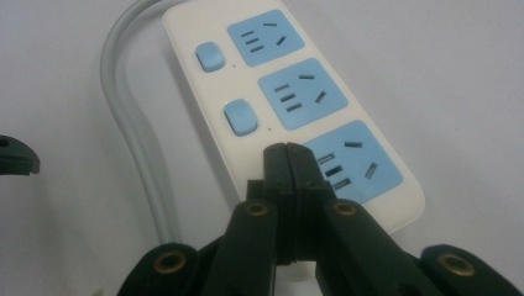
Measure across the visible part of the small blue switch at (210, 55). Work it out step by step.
Real span ≈ 1.2 cm
Opposite edges: (199, 61), (220, 51)
Span in pixels = √((220 - 199)² + (61 - 51)²) = 23 px
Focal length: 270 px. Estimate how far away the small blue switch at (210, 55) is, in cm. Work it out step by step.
Distance = focal length × real span / span in pixels = 270 × 1.2 / 23 = 14.1 cm
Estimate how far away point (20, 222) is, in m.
0.139
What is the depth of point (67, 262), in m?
0.131
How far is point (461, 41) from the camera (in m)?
0.183
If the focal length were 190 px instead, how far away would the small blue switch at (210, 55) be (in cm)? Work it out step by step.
Distance = focal length × real span / span in pixels = 190 × 1.2 / 23 = 9.9 cm
